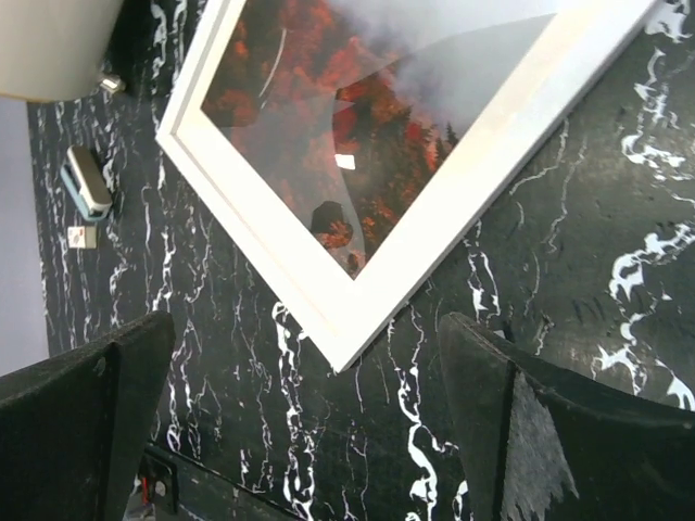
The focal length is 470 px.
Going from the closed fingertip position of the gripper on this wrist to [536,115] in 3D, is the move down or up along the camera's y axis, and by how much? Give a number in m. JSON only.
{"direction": "up", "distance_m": 0.107}

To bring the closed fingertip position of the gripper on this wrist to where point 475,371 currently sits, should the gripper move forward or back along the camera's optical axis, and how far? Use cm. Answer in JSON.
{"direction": "back", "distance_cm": 3.5}

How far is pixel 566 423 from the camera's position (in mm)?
72

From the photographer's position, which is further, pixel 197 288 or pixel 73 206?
pixel 73 206

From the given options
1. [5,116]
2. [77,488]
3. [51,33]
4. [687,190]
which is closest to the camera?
[77,488]

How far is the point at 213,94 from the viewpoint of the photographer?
468 mm

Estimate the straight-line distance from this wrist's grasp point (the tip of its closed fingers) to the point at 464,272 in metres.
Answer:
0.213

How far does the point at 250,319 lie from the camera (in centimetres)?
47.7

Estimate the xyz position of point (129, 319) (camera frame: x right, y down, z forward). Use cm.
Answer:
(-29.4, 8.0, 62.1)

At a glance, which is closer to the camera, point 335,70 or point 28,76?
point 335,70

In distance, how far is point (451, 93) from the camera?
12.77 inches

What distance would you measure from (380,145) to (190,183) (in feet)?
0.759

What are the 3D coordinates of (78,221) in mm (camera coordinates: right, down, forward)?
(-400, -57, 681)

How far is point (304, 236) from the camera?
413mm

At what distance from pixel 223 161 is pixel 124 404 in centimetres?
38.8

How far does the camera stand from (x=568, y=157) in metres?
0.292

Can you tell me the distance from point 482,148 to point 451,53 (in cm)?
6.9

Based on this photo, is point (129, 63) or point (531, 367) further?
point (129, 63)

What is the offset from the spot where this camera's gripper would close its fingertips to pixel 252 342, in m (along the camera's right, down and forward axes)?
(-0.084, 0.065, 0.330)

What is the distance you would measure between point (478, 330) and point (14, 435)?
101 mm

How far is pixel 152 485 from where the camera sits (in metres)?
0.617

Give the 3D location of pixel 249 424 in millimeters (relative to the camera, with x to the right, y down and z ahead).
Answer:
(-105, 175, 494)

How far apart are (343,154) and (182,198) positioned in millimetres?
233

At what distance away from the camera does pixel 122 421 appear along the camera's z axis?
0.356ft

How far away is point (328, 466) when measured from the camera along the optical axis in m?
0.432

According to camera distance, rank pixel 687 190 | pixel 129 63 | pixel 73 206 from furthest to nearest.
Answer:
pixel 73 206
pixel 129 63
pixel 687 190

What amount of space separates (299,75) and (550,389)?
0.373 metres
